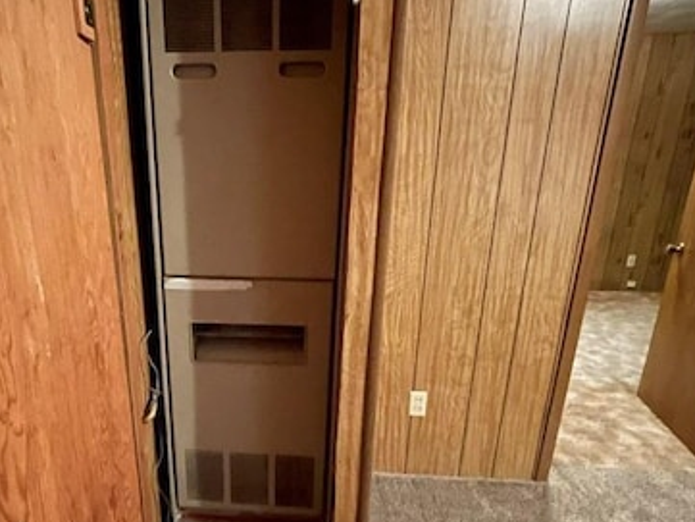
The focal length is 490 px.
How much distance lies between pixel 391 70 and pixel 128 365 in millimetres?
702

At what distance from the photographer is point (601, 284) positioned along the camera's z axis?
5.90 metres

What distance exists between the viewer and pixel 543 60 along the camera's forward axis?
6.41 feet

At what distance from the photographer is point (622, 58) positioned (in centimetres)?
196

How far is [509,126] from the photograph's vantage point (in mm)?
1982

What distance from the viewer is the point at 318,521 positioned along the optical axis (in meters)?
1.15

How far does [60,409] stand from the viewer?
0.61 m

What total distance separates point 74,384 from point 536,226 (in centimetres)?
181

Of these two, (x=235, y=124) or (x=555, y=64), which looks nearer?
(x=235, y=124)

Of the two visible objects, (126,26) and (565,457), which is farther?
(565,457)

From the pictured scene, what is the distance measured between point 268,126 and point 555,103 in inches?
51.9

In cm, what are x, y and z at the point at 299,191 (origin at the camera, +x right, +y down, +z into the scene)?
(-11, -14, 104)

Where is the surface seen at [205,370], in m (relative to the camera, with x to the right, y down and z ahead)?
(-0.34, 0.26, 1.08)

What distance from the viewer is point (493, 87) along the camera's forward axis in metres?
1.96

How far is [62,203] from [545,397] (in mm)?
2056

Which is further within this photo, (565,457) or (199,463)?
(565,457)

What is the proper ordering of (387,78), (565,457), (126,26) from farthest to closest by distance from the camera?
(565,457)
(126,26)
(387,78)

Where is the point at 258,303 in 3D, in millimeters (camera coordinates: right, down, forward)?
(-204, 99, 1057)

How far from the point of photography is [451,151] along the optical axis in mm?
1989

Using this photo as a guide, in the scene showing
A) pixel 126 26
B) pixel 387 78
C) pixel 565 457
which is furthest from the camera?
pixel 565 457

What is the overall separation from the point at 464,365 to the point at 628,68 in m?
1.18

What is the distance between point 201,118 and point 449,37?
121 cm

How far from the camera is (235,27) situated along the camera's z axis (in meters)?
0.99
